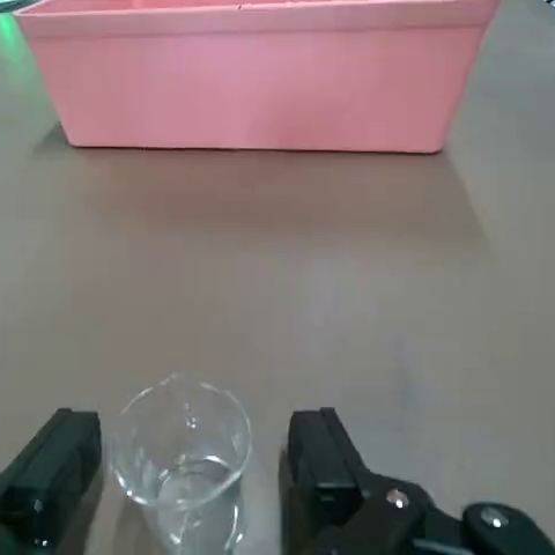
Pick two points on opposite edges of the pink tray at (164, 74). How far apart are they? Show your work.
True span ≈ 29.7 cm
Edges: (44, 76), (466, 76)
Span in pixels = 466 − 44 = 422 px
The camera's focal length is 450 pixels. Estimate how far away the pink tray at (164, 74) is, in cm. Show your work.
Distance = focal length × true span / span in pixels = 450 × 29.7 / 422 = 31.7 cm
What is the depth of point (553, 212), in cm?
26.8
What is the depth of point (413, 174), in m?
0.31
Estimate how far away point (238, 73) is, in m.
0.31
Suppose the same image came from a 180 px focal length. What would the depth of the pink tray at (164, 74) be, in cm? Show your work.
Distance = focal length × true span / span in pixels = 180 × 29.7 / 422 = 12.7 cm
